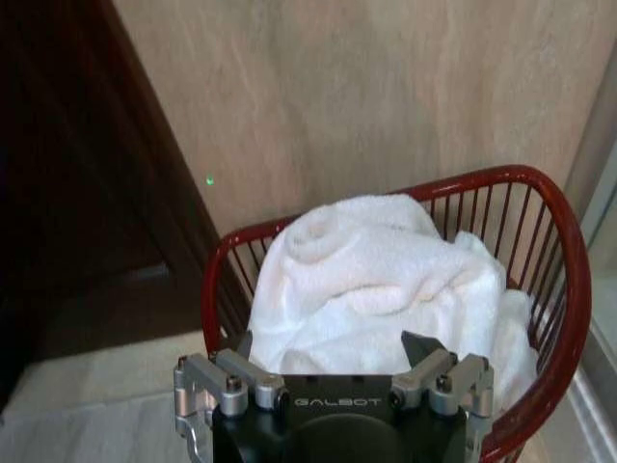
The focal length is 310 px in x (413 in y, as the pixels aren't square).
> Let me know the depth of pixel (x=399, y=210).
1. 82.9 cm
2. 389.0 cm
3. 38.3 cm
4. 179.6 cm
3
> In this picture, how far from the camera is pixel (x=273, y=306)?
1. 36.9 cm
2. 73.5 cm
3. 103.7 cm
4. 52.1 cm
1
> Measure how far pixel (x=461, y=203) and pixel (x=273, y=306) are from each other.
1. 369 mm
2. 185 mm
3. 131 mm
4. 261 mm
4
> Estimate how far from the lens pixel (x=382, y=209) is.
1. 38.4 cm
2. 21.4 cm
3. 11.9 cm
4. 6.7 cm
1
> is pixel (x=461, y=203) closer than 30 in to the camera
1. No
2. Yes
2
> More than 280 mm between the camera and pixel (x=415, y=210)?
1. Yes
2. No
1
